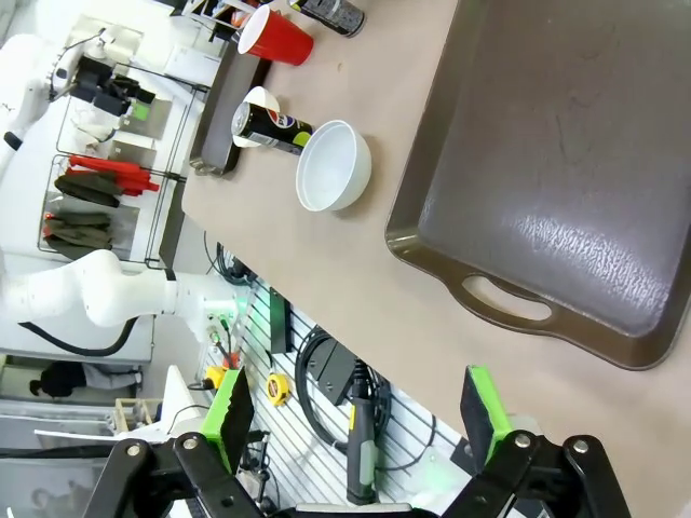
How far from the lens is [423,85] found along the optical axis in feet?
1.371

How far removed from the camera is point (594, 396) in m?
0.247

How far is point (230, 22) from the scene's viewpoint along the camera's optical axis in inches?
107.87

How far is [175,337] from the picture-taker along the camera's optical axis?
3.496 m

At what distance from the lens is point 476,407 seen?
0.119 metres

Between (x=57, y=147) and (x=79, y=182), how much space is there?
45.6 centimetres

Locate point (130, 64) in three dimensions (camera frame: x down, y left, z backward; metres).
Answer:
(-2.007, 2.129, -3.072)

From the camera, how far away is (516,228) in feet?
1.031

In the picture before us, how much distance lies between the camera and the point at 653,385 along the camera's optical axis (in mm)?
212

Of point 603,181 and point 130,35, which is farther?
point 130,35

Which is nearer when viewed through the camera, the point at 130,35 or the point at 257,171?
the point at 257,171

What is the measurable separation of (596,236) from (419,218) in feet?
0.603

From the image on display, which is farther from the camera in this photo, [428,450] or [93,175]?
[93,175]

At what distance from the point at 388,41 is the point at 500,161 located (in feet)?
0.881

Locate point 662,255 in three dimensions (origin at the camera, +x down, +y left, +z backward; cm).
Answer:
(-0.9, -22.8, -21.7)

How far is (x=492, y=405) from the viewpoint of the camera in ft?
0.359

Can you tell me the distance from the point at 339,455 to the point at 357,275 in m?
0.378
